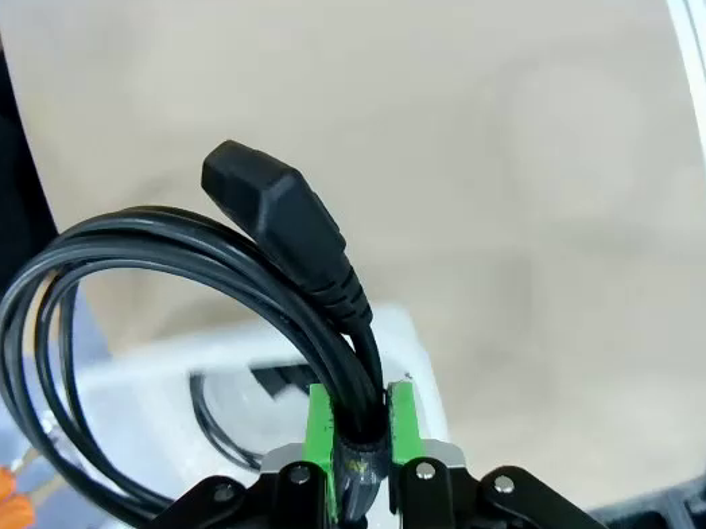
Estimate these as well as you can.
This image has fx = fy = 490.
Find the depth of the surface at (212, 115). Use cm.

38.3cm.

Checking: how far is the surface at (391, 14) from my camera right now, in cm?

33.7cm.

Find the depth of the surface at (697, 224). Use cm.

34.0cm.

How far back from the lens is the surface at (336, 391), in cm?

13.6cm.

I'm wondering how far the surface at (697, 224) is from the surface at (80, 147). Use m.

0.562m.

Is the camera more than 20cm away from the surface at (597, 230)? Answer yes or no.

Yes.

